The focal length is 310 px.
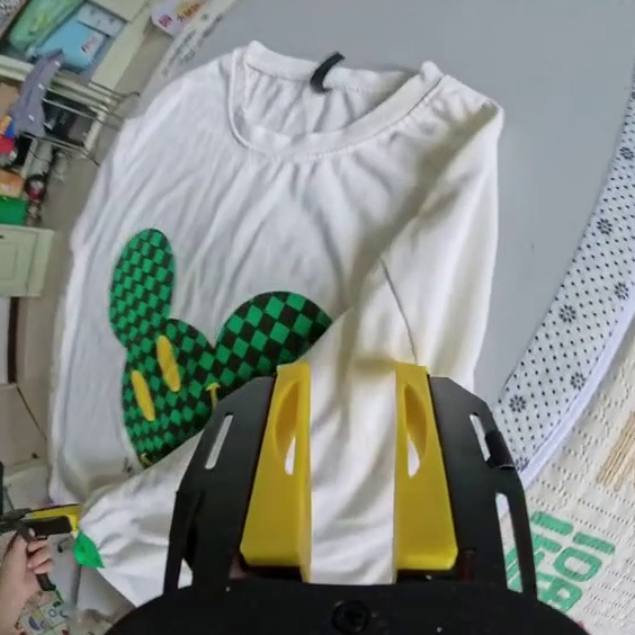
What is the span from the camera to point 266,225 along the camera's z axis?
0.241m

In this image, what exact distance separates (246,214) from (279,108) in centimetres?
10.0

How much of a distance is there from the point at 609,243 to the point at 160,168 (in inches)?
15.79

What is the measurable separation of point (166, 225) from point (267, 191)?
0.120 meters

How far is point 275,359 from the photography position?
9.06 inches

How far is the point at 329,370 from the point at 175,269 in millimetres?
186

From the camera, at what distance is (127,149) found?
347 mm

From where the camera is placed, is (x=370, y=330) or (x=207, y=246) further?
(x=207, y=246)

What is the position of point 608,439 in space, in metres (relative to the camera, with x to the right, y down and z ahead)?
(0.190, 0.071, 0.139)

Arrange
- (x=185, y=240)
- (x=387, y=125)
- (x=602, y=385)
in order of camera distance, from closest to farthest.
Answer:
(x=602, y=385)
(x=387, y=125)
(x=185, y=240)

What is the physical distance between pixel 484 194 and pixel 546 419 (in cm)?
14.6

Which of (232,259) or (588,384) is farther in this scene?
(232,259)

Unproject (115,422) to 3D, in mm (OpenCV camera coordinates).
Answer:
(-247, 114, 326)

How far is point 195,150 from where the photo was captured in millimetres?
286

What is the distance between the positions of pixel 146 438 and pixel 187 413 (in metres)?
0.080

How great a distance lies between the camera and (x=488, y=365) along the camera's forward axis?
0.174 meters

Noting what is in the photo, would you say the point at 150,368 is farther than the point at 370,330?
Yes

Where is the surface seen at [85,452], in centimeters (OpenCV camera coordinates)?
(-34.7, 17.5, 36.7)

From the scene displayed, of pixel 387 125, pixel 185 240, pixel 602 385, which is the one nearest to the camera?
pixel 602 385

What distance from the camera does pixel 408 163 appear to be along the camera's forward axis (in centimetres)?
19.9

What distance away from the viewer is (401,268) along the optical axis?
0.177 m

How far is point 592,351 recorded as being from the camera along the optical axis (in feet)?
0.485

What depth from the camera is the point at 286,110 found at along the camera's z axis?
24.3 centimetres
